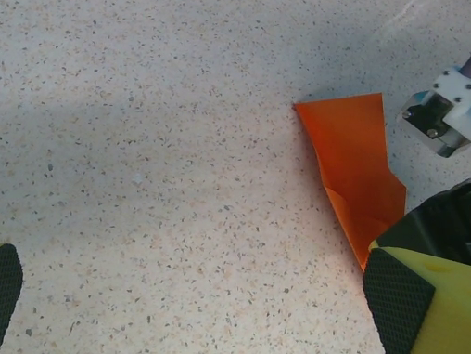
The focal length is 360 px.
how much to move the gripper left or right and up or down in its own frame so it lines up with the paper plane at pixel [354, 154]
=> right: 0.146 meters / down: 0.094 meters
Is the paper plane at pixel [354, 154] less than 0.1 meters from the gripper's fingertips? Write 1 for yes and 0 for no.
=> 0
